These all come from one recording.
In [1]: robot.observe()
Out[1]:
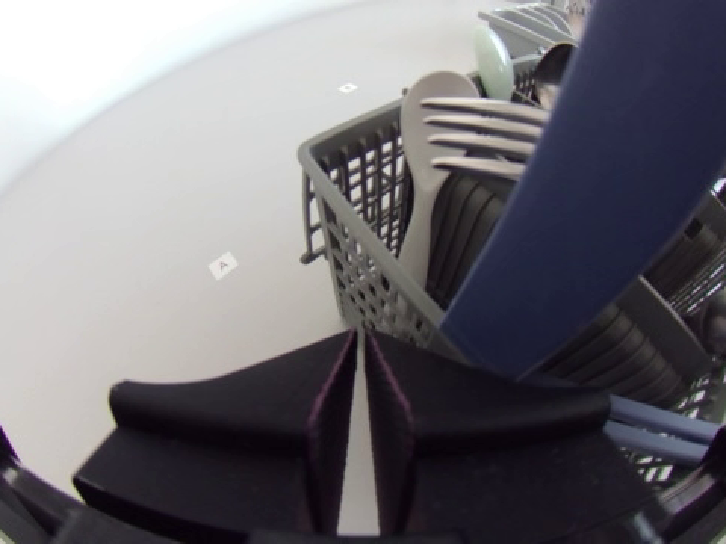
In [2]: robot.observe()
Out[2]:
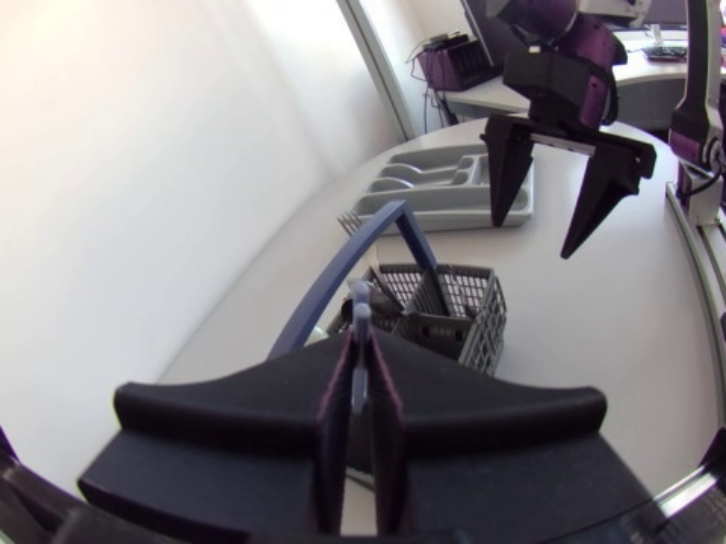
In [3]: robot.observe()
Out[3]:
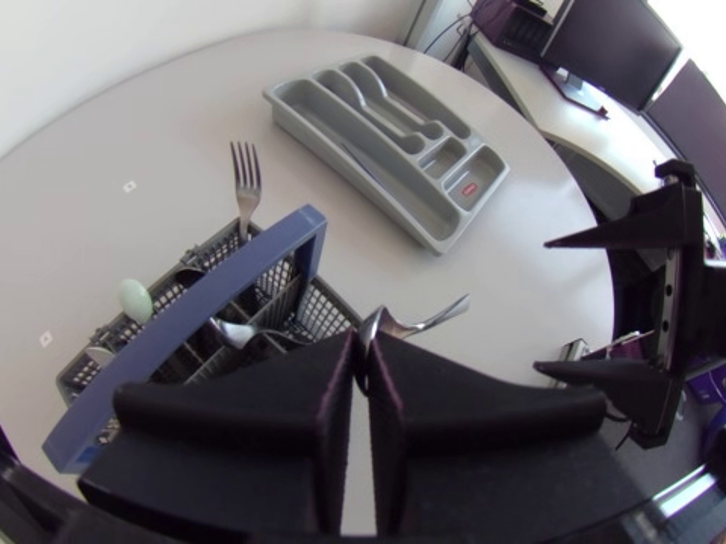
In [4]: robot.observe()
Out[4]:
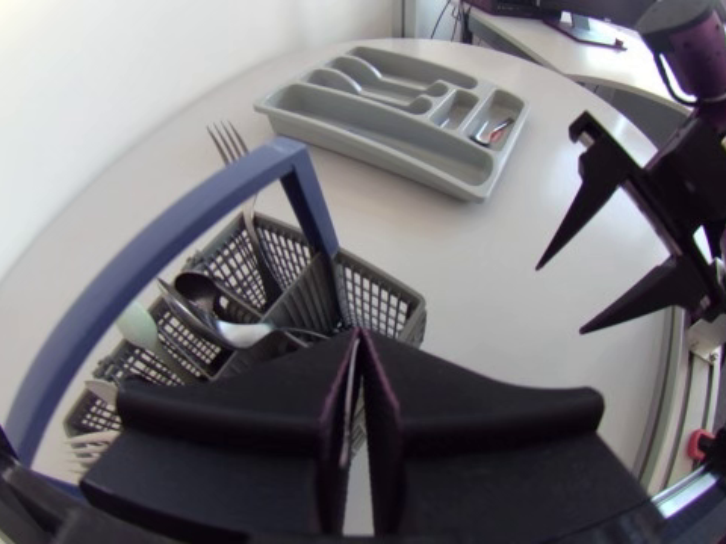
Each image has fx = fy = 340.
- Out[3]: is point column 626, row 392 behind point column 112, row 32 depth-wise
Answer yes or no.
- No
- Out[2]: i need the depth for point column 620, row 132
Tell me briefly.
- About 58.2 cm from the camera.
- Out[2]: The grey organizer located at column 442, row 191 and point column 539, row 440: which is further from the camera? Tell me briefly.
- It's the grey organizer located at column 442, row 191.
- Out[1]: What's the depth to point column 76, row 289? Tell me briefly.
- 20.2 cm from the camera.
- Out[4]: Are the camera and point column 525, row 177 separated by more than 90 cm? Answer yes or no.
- No
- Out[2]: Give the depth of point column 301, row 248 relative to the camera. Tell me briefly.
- Depth: 77.1 cm.
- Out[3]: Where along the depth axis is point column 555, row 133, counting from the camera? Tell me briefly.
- 79.9 cm or so.
